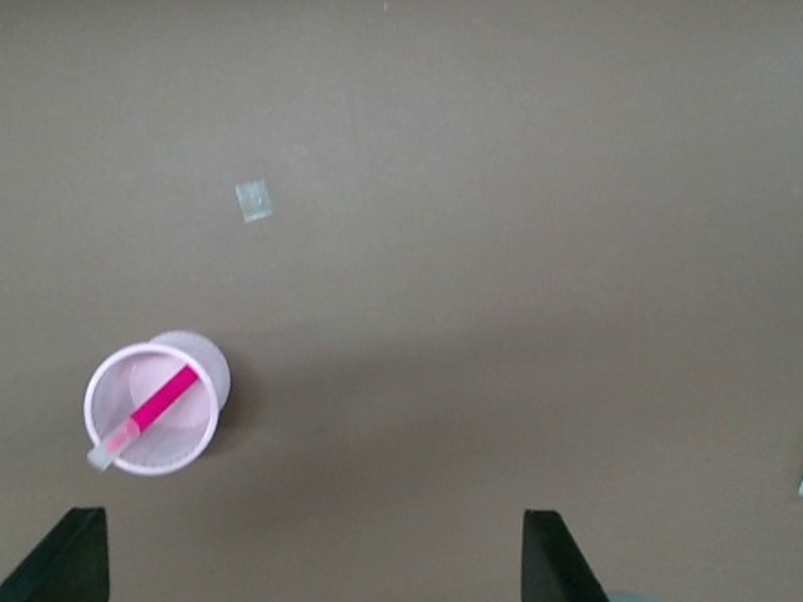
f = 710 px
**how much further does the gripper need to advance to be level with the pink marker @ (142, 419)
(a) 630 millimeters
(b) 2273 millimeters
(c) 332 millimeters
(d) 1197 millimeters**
(c) 332 millimeters

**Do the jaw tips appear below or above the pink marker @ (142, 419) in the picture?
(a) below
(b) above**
(a) below

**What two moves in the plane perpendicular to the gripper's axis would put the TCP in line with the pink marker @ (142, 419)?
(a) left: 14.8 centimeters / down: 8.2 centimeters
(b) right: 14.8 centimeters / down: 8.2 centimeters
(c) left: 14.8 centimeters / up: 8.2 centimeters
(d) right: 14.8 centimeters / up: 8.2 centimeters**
(a) left: 14.8 centimeters / down: 8.2 centimeters

